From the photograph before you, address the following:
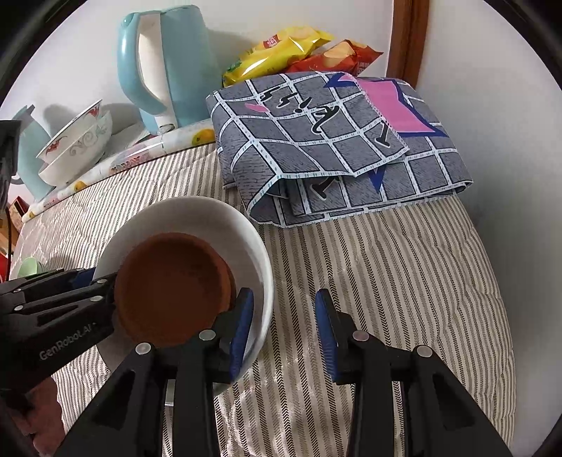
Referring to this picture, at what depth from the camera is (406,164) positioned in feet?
0.611

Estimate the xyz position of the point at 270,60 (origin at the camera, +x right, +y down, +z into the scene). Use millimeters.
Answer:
(-22, -260, 234)

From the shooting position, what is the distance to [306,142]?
0.179 meters

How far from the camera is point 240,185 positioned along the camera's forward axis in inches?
5.86

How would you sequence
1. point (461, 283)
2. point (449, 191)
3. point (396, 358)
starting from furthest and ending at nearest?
point (449, 191) > point (461, 283) > point (396, 358)

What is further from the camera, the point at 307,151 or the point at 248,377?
the point at 307,151

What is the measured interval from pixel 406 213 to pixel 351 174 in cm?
7.0

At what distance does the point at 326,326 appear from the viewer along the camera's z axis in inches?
3.42

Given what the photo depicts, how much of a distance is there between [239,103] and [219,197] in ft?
0.326

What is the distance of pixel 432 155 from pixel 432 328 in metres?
0.170

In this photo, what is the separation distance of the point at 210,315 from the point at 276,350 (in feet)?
0.181

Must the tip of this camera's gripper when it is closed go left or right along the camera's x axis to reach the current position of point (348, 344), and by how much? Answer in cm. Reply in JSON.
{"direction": "right", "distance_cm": 2.3}

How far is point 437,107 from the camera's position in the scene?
11.14 inches

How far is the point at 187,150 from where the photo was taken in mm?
248

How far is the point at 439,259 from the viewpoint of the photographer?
0.533 ft

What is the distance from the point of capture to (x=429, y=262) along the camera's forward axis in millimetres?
161

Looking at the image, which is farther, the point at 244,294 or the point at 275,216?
the point at 275,216

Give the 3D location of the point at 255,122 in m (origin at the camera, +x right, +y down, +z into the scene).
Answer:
(-0.026, -0.102, 0.168)

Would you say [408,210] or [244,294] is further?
[408,210]

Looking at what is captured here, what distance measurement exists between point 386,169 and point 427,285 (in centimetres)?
11.6

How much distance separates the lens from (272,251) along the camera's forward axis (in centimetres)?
17.2

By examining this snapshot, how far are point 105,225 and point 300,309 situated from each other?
0.811ft

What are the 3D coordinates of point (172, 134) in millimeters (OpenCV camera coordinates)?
(-146, -137, 229)

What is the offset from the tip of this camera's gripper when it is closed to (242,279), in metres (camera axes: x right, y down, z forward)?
(-0.025, -0.014, -0.009)

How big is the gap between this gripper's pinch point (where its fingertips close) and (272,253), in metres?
0.051

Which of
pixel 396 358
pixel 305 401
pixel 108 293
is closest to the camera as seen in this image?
pixel 396 358

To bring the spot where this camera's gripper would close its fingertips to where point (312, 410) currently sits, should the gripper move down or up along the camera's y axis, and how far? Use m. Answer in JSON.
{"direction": "down", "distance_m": 0.078}
